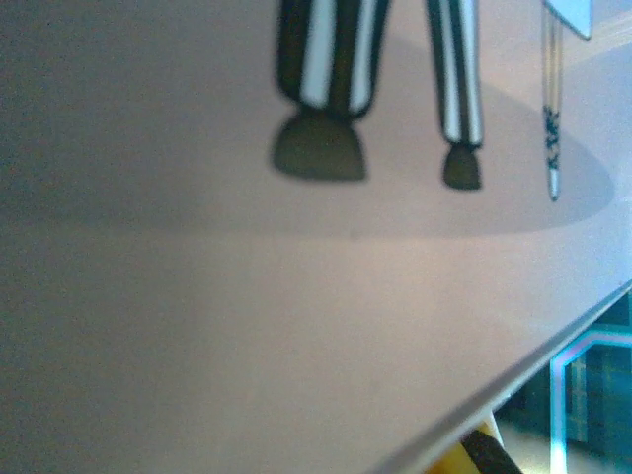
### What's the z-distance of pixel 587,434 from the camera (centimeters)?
51.4

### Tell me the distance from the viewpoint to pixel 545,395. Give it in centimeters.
54.9

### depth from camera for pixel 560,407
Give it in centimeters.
53.6

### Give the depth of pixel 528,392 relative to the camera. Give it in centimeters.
56.0

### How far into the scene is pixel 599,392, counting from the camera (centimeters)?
51.9

